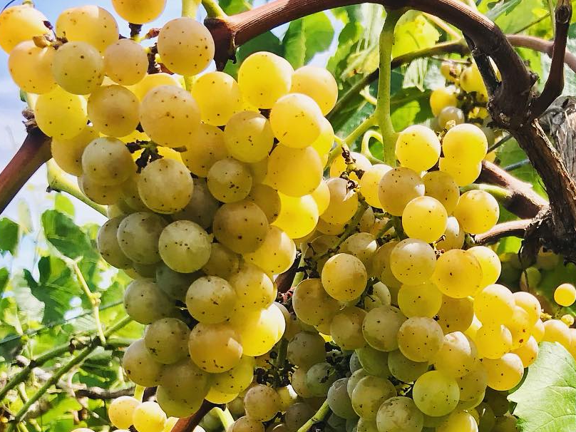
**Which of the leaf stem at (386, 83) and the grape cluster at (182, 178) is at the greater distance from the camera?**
The leaf stem.

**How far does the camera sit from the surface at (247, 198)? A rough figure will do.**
473 millimetres.

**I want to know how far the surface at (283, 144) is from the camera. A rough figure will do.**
469 millimetres.

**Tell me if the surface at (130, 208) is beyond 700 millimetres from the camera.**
No.

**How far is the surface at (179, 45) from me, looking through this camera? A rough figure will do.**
457 millimetres.

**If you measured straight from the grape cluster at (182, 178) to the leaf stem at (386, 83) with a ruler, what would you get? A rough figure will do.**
144 millimetres.

